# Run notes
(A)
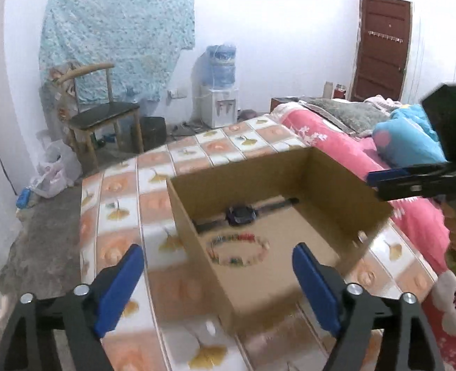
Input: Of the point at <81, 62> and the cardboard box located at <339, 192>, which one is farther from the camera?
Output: the point at <81, 62>
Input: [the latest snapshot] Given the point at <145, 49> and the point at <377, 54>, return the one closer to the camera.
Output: the point at <145, 49>
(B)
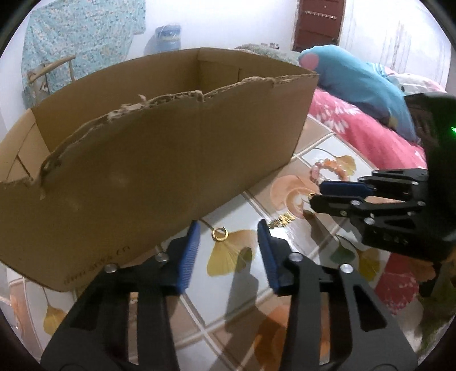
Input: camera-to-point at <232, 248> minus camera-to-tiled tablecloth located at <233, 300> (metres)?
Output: 0.03 meters
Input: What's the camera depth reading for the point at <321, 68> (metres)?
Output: 0.37 meters
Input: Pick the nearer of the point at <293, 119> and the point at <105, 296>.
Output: the point at <105, 296>
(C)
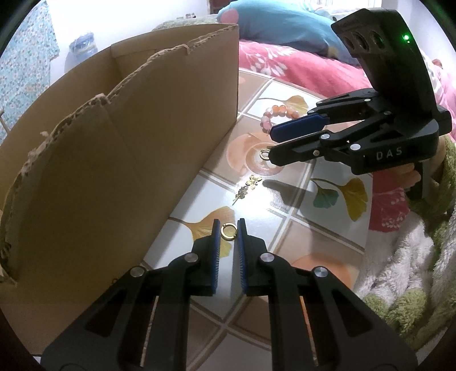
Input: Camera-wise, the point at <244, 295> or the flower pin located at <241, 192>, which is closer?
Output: the point at <244, 295>
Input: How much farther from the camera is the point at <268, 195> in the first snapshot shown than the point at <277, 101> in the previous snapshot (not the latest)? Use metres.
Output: 0.33 meters
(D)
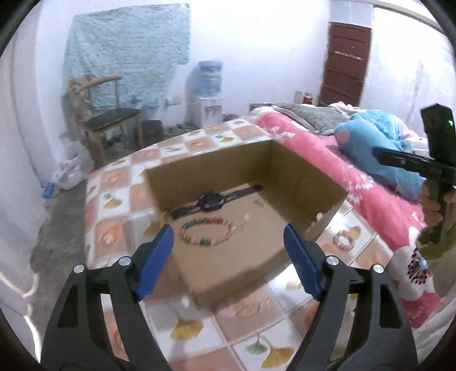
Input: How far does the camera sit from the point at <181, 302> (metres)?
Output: 0.21 meters
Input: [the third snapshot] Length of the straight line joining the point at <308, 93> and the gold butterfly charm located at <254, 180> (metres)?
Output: 0.18 meters
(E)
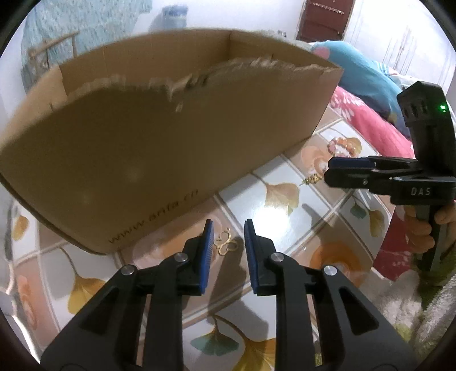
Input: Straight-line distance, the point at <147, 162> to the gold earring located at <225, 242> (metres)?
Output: 0.08 meters
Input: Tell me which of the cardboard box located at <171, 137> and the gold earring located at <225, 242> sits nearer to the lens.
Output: the cardboard box
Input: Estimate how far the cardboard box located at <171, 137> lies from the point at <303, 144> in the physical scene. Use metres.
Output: 0.19 meters
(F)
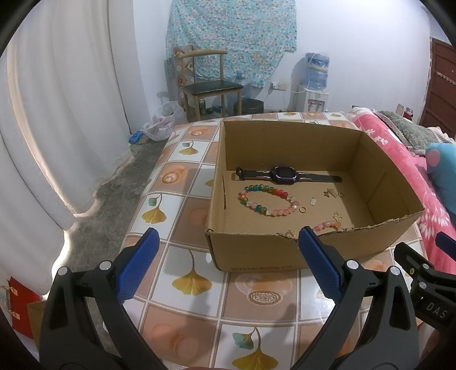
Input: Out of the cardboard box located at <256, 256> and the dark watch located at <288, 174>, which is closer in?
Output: the cardboard box
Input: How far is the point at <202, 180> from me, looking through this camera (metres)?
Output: 0.34 meters
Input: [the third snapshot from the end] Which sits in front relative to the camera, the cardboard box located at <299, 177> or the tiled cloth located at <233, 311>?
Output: the tiled cloth
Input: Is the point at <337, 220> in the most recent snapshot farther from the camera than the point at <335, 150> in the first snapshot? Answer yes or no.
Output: no
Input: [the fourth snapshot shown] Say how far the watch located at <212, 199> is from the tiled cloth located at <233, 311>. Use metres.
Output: 0.22 meters
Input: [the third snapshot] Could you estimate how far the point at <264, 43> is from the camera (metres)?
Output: 0.34 meters
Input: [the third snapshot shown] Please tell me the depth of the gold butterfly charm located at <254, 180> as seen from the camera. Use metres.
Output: 0.15 meters
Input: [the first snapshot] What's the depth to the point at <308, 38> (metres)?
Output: 1.84 meters
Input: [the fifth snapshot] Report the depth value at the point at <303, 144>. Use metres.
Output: 0.22 meters
